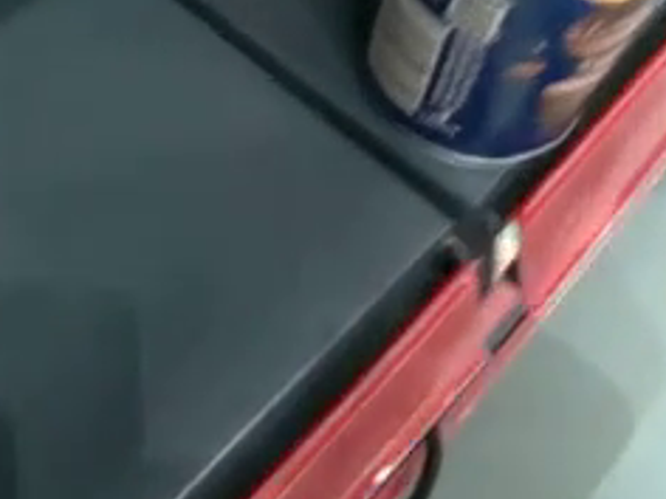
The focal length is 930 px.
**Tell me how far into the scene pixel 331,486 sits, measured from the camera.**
242 millimetres

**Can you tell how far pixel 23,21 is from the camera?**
268 millimetres

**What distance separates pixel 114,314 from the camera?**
229 millimetres

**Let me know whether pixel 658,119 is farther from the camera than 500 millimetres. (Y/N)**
N

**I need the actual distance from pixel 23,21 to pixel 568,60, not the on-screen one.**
153 millimetres

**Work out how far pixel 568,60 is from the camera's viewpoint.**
231 millimetres

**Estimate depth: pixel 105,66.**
265 millimetres

